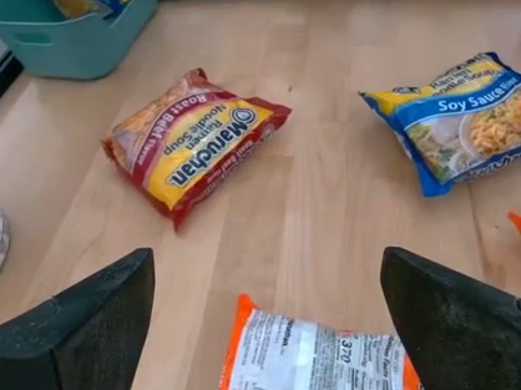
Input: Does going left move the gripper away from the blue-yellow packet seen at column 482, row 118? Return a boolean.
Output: true
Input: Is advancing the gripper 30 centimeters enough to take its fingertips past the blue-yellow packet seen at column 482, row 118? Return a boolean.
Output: true
